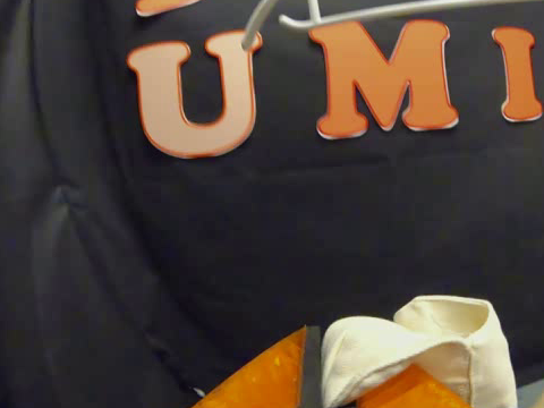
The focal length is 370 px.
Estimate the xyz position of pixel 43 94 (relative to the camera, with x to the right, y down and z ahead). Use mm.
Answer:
(-579, -278, 733)

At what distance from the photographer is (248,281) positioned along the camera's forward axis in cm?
85.8

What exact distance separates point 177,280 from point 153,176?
305 mm

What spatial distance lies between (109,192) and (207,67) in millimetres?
412

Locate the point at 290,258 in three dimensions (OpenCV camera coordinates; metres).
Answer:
(0.041, 0.145, 0.828)

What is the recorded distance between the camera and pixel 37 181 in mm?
706

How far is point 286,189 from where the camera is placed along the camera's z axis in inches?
31.15

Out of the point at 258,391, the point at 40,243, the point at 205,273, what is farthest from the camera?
the point at 205,273

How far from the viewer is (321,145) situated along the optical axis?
0.760 metres

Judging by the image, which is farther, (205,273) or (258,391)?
(205,273)

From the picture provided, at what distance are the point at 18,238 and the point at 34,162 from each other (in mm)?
203

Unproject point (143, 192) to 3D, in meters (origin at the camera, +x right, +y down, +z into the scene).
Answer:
(-0.316, -0.026, 0.849)

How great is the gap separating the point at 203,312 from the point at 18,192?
563mm

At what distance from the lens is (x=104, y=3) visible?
0.742 meters

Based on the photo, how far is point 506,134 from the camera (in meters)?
0.688

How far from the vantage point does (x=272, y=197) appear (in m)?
0.799

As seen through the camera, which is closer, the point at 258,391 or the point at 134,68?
the point at 258,391

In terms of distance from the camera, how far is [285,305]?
860mm

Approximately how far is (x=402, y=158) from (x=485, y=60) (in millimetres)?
333

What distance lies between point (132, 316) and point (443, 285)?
0.791 m

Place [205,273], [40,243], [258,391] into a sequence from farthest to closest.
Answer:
[205,273]
[40,243]
[258,391]

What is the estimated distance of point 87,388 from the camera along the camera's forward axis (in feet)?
2.082
